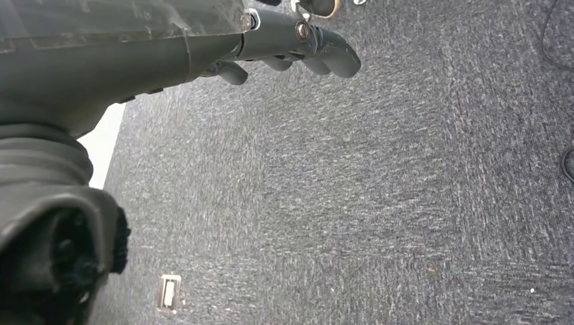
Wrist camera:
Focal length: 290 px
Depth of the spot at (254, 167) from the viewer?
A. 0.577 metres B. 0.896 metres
B

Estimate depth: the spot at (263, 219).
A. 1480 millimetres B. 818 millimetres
B

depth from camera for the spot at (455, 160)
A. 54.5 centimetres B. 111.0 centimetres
A

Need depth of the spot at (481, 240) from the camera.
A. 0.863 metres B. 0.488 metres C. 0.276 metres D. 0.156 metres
B

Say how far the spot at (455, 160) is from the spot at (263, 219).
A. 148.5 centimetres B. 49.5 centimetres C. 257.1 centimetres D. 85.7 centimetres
B

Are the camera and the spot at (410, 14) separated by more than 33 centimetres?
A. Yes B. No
A

